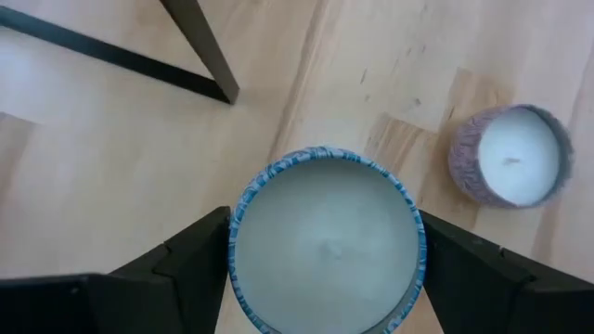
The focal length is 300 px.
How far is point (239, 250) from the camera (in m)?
0.084
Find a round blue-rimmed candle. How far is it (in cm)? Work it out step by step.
Position in the image: (324, 243)
Edge pixels: (228, 240), (425, 240)
Size in the image = 425 - 228 = 197 px
True size ≈ 5.6 cm
Distance from the camera = focal length × true size / size in the image = 300 × 5.6 / 197 = 8.5 cm
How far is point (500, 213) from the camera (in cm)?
19.6
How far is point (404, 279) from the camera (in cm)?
8.7
